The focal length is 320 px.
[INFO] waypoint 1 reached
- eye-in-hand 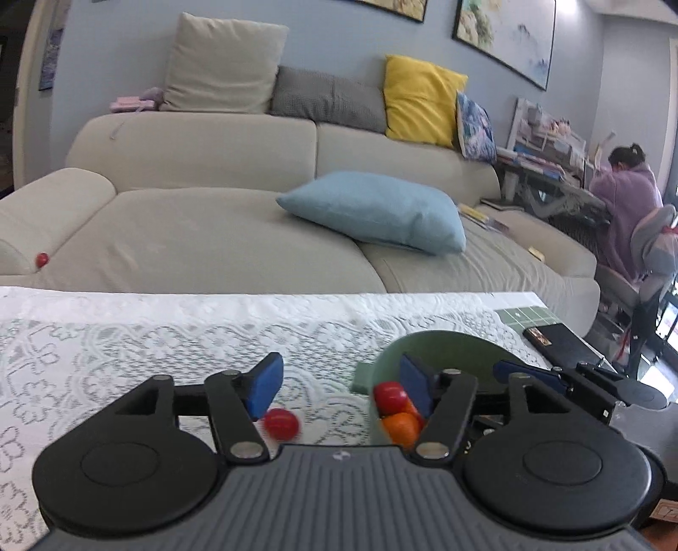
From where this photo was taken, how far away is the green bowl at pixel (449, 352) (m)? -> Close to 0.329 m.
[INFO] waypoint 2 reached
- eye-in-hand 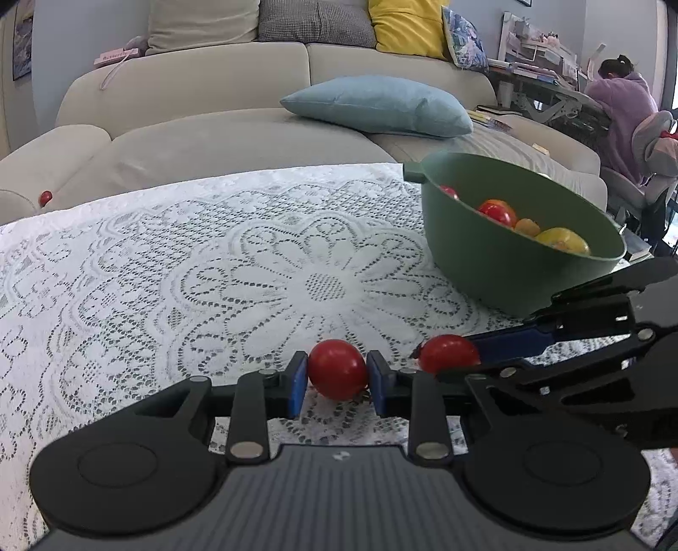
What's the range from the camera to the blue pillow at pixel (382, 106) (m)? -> It's 0.634 m away.
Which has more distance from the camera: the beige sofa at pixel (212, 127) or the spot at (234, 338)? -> Looks like the beige sofa at pixel (212, 127).
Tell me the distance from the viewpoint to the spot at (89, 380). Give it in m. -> It's roughly 0.148 m from the lens.
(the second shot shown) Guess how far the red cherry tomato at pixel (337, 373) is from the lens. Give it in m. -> Its depth is about 0.138 m.
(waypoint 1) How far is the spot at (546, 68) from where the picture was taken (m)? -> The spot at (546, 68) sits about 1.328 m away.
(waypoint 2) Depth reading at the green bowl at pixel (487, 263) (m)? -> Close to 0.192 m.
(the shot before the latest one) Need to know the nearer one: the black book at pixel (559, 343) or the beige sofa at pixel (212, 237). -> That's the black book.
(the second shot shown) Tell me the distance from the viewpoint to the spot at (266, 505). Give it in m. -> I'd say 0.045 m.
